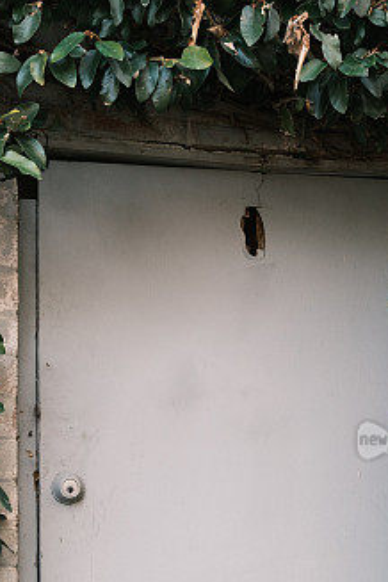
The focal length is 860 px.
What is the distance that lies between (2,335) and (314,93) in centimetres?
99

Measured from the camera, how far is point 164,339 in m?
2.40

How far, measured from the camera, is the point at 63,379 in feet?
7.56

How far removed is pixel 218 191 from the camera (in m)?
2.51

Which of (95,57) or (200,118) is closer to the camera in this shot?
(95,57)

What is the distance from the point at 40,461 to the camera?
88.9 inches

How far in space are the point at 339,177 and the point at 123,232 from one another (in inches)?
26.5

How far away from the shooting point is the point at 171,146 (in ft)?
8.06

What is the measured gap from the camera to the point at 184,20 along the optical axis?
2142 mm

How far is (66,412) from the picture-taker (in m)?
2.30

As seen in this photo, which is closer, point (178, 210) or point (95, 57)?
point (95, 57)

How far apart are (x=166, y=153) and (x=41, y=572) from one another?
1185 millimetres

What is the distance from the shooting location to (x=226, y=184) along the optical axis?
8.28 feet

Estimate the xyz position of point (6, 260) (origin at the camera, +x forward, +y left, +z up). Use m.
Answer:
(2.23, 0.48, 0.07)

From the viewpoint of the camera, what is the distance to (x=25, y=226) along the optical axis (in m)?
2.33

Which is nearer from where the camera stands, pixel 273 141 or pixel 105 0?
pixel 105 0

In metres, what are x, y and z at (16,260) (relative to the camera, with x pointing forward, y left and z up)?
(2.25, 0.46, 0.07)

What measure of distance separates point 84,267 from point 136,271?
14cm

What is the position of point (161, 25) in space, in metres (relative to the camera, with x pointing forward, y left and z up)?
(2.31, 0.09, 0.65)

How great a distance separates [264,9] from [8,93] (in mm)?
663

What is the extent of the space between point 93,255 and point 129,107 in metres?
0.39
